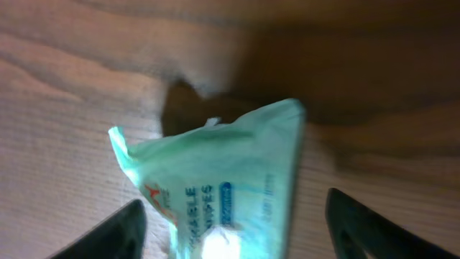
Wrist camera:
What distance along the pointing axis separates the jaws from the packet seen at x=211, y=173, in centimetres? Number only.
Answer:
1
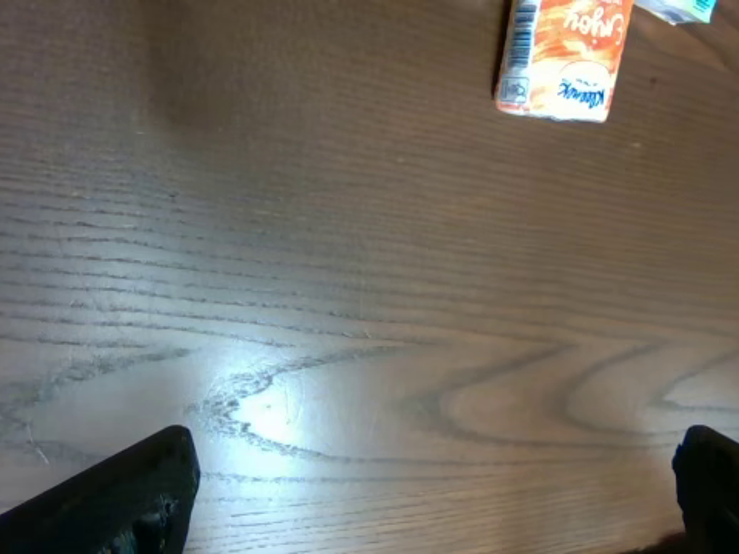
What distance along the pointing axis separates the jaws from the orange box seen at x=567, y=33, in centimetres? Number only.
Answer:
18
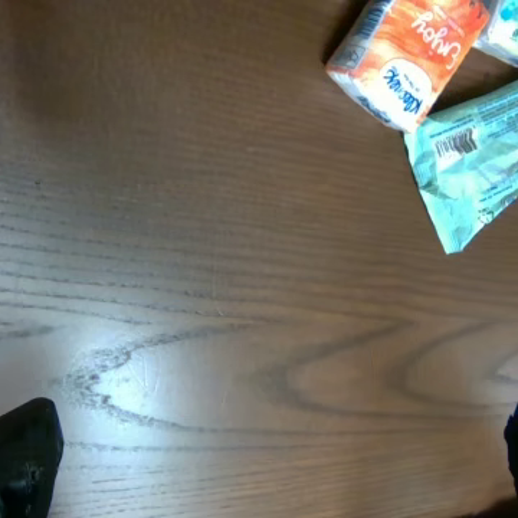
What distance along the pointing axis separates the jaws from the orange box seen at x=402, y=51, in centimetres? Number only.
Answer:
17
